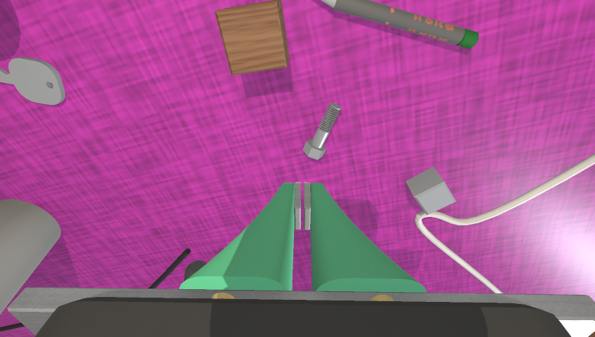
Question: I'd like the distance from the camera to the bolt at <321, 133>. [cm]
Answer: 17.2 cm

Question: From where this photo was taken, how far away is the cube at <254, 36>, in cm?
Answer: 12.6 cm

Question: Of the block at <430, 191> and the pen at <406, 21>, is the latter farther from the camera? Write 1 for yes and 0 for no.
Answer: 0

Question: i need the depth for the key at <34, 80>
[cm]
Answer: 16.4 cm

